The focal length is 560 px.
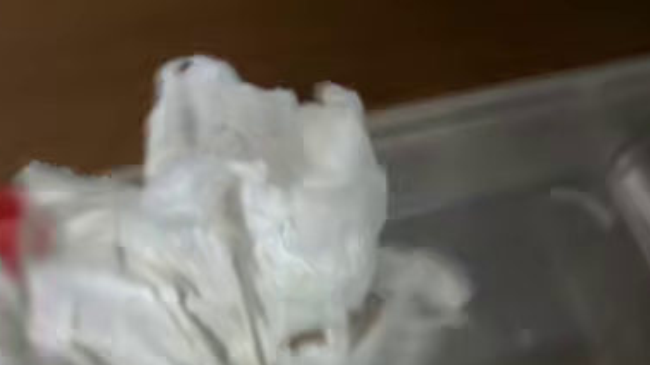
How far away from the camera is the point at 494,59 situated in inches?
15.35

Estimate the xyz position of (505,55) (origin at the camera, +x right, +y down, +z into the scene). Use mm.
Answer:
(119, -84, 392)

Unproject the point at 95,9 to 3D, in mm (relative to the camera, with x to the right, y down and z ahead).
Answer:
(-156, -117, 372)

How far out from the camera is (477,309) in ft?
1.011

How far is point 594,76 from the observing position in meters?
0.262

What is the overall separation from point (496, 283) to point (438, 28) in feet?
0.595

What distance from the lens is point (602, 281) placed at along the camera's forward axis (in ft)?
1.048

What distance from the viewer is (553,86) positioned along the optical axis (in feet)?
0.844

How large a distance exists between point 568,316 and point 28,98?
13.56 inches

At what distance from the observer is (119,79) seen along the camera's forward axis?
1.154 feet

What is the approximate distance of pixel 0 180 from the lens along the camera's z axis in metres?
0.314

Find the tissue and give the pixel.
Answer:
(225, 261)

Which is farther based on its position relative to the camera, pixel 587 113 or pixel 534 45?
pixel 534 45

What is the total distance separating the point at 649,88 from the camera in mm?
266

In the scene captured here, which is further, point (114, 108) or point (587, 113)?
point (114, 108)

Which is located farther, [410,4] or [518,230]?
[410,4]

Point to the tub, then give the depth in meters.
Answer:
(570,329), 0.307 meters

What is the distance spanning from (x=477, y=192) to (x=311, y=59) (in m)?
0.137

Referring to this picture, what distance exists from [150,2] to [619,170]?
31.3 centimetres
